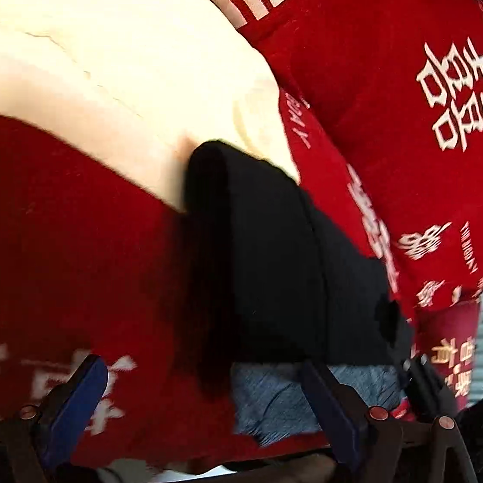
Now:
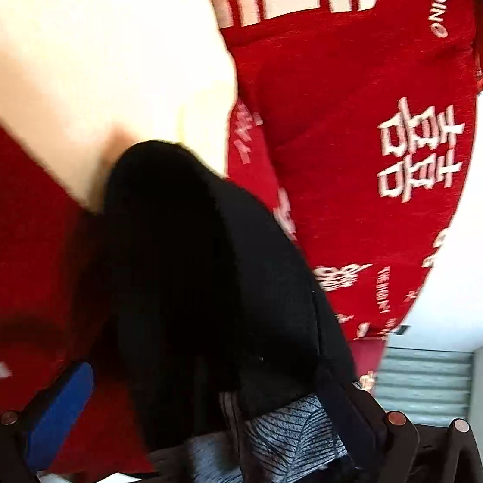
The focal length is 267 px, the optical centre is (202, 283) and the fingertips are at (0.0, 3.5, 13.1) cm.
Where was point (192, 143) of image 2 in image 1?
[255, 139]
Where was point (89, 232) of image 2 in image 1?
[182, 231]
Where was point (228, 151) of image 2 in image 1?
[288, 139]
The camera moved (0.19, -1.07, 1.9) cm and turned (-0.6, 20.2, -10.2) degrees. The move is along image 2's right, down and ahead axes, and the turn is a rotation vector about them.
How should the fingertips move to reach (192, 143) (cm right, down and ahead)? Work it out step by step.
Same point in image 1: (255, 139)
Lens distortion: too large to triangulate
Depth by eye ~ 20.1 cm
Right of the camera ~ -0.8 cm
Down from the camera ~ -11.7 cm
From the fingertips = (right, down, depth) - fingertips = (-0.8, -11.7, 20.1) - (0.0, 3.5, 13.1) = (-0.8, -15.2, 7.0) cm
Between the fingers? no
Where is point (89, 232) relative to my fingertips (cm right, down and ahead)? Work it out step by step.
Same point in image 1: (182, 231)
Lens distortion: too large to triangulate
Depth by eye ~ 12.6 cm
Right of the camera ~ -5.7 cm
Down from the camera ~ -2.6 cm
From the fingertips = (right, down, depth) - fingertips = (-5.7, -2.6, 12.6) - (0.0, 3.5, 13.1) = (-5.7, -6.1, -0.5) cm
Between the fingers? no
